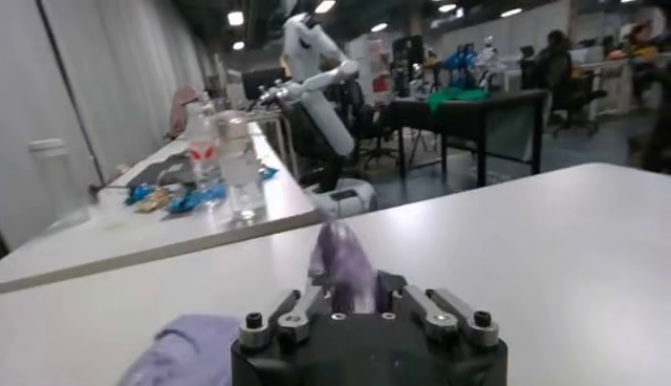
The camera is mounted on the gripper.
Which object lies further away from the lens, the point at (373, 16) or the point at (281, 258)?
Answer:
The point at (373, 16), by depth.
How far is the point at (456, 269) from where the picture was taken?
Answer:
Its depth is about 0.413 m.
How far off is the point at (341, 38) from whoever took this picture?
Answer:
6.297 m or so.
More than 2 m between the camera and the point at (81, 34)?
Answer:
yes
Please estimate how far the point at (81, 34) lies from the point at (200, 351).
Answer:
Roughly 3.630 m in a straight line.
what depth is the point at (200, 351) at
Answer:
Its depth is about 0.322 m.
